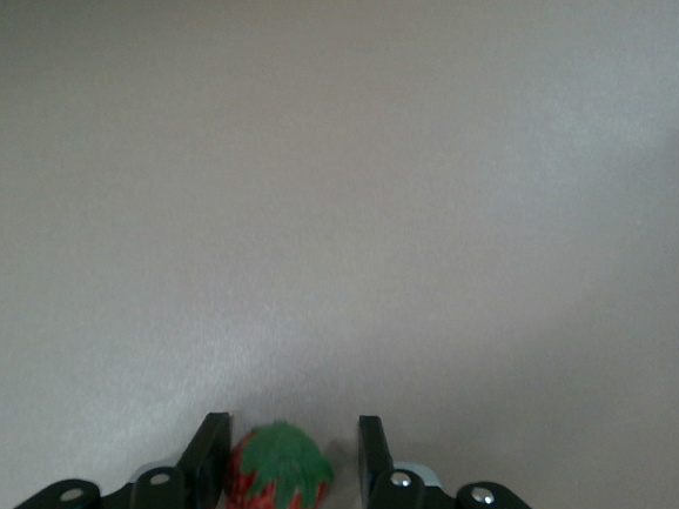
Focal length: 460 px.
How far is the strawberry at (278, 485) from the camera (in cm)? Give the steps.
Real span ≈ 2.9 cm
Endpoints: (230, 460), (317, 505)
Span in the image = √((317 - 230)² + (505 - 460)²) = 98 px
Depth = focal length · real span / span in the image = 460 · 2.9 / 98 = 13.6 cm
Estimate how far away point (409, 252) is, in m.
0.184
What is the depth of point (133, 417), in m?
0.156
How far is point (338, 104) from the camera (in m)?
0.204
